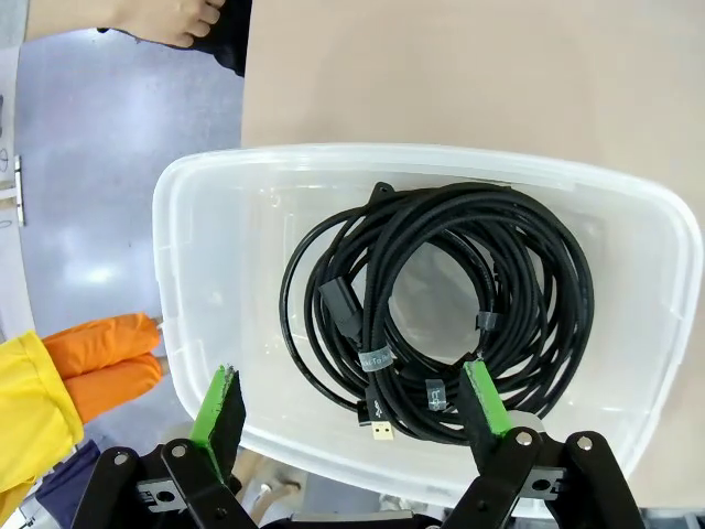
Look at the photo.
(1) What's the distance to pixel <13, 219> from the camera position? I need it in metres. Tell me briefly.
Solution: Around 2.25 m.
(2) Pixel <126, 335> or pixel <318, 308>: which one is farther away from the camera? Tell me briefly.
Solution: The more distant is pixel <126, 335>.
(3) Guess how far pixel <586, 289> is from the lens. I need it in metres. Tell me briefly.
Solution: Roughly 0.21 m from the viewpoint.
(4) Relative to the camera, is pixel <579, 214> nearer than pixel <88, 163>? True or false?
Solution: true
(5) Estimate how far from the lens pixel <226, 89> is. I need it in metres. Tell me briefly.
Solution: The camera is 1.35 m from pixel <226, 89>.
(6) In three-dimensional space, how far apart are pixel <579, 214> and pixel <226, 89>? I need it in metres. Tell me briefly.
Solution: Approximately 1.42 m.
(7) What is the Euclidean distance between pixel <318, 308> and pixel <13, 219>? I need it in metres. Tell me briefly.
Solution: That's roughly 3.28 m.
